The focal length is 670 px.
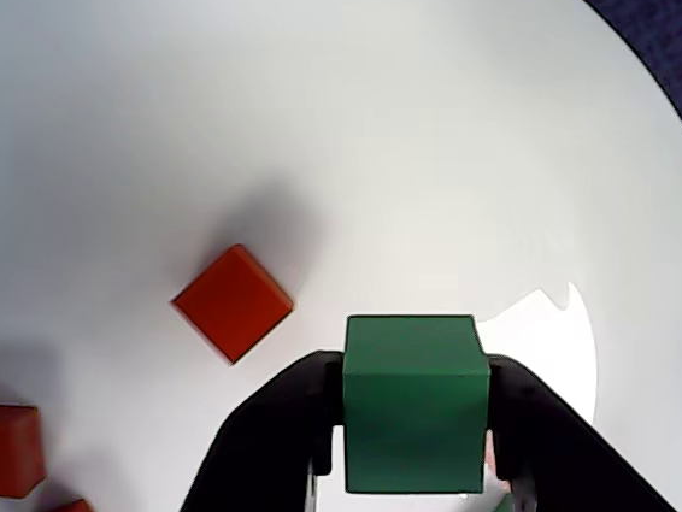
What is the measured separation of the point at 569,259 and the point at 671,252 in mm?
40

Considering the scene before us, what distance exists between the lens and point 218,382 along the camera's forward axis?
18.6cm

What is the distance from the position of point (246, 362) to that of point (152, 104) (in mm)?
79

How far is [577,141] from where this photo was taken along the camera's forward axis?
195mm

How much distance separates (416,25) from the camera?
18.9 cm

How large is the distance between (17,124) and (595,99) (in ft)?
0.605

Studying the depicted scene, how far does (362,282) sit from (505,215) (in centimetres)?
4.7

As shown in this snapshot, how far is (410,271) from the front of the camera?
0.190m

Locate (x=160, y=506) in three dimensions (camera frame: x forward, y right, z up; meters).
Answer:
(0.184, -0.057, -0.078)

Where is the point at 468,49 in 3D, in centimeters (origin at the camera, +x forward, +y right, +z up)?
(19.1, 3.8, 6.3)

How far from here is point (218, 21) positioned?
18.2 centimetres

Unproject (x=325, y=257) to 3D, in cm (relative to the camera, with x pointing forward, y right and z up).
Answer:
(18.8, -0.4, 0.0)

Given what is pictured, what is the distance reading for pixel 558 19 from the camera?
19.4cm

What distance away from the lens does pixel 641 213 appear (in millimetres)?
197

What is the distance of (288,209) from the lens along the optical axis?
0.612 ft

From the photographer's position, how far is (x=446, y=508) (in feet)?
0.632

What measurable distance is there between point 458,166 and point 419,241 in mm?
25

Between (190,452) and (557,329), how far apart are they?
11.8 cm
